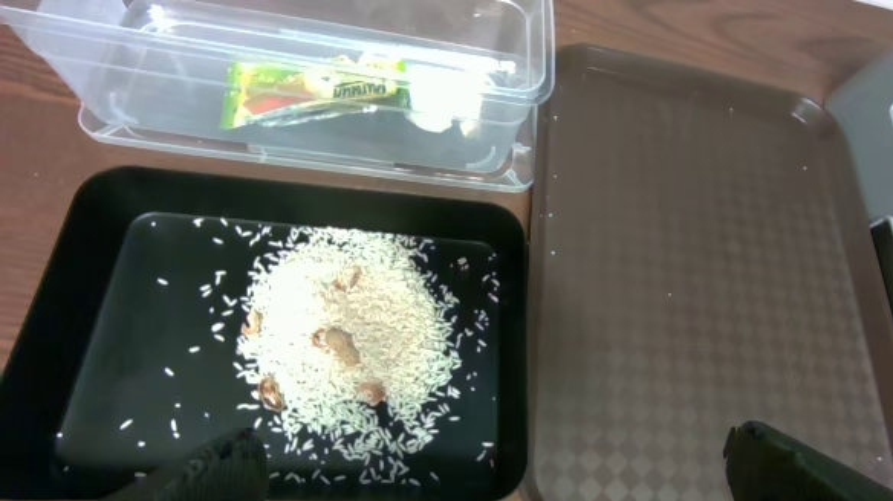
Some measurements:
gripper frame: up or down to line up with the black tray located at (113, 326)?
down
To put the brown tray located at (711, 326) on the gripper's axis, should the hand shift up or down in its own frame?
down
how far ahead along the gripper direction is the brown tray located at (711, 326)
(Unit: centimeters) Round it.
25
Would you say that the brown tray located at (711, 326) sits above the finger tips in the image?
yes
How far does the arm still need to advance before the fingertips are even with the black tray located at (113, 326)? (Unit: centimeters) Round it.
18
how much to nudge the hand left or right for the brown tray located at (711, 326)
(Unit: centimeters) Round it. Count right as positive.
+17
